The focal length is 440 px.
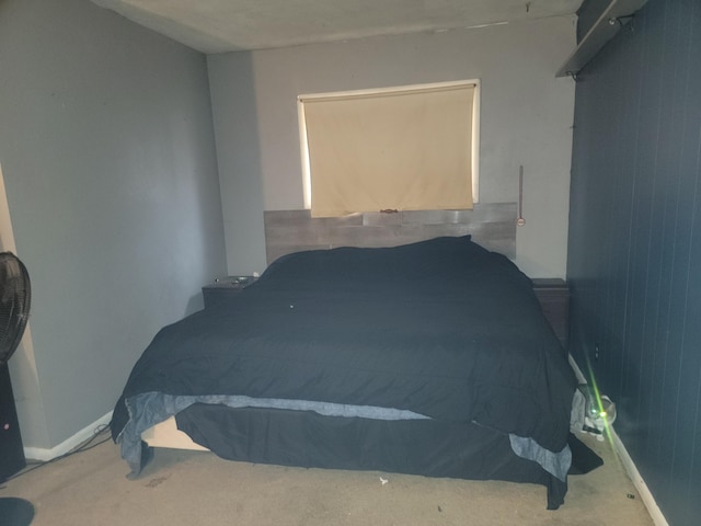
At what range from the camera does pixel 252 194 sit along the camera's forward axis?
3.92 meters

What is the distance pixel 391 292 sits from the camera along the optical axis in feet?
9.18

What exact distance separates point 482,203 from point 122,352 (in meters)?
2.78

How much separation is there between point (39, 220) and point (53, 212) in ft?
0.29

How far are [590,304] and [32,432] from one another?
3.18 meters

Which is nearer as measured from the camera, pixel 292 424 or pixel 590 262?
pixel 292 424

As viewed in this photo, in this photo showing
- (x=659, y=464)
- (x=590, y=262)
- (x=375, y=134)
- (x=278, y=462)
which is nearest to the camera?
(x=659, y=464)

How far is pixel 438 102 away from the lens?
3.43m

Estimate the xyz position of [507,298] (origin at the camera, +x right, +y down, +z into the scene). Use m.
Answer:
(0.89, 0.20, 2.52)

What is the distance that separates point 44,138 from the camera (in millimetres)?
2266

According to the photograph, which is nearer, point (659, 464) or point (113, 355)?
point (659, 464)

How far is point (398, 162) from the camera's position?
359 centimetres

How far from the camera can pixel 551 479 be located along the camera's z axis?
5.89 feet

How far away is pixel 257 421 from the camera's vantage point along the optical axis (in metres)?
2.06

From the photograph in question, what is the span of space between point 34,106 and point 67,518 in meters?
1.94

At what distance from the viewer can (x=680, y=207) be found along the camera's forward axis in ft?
5.03

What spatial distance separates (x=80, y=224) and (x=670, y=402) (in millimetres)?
2892

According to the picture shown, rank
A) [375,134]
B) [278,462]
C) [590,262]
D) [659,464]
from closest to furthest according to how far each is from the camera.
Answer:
[659,464]
[278,462]
[590,262]
[375,134]

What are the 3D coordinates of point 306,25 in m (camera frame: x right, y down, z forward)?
(-0.31, -1.68, 3.13)

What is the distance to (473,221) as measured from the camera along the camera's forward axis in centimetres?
353

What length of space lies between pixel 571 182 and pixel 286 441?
2.72m

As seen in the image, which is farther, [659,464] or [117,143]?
[117,143]

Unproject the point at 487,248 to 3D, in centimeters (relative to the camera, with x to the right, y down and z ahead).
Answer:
(110, -12, 353)
